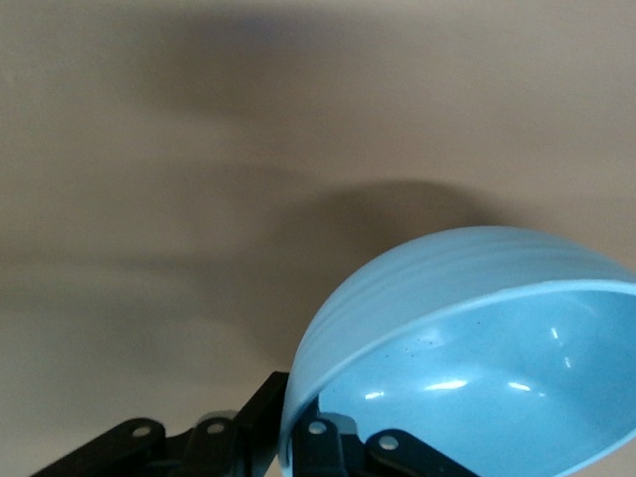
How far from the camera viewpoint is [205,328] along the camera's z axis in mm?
214

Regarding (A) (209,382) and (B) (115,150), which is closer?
(B) (115,150)

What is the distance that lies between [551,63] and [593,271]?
0.307 ft

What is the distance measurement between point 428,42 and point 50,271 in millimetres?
186

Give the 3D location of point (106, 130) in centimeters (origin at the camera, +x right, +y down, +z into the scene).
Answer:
(-8.0, -4.1, 16.0)

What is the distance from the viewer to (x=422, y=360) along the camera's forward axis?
0.174 m

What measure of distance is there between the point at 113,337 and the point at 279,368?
87 mm

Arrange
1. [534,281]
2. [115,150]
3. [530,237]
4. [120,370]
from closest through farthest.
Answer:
1. [534,281]
2. [530,237]
3. [115,150]
4. [120,370]

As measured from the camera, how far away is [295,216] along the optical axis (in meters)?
0.182

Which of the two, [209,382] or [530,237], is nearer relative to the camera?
[530,237]

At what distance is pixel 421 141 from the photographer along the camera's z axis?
168 millimetres

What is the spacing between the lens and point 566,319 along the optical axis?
155 mm

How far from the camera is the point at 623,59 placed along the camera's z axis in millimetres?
159

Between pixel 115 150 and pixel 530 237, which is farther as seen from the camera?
pixel 115 150

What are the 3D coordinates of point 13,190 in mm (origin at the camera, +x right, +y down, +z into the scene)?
(-123, -19, 170)

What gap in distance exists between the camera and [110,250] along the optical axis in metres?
0.187

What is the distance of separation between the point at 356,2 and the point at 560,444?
171 mm

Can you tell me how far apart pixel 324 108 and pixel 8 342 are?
19.4 cm

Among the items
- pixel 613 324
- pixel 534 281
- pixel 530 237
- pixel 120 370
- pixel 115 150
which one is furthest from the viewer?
pixel 120 370

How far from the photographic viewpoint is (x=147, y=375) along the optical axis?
230mm

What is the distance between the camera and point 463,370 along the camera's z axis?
17.4cm

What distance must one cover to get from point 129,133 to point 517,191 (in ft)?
0.525

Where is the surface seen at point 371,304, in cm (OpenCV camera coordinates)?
(1.4, 1.7, 11.2)
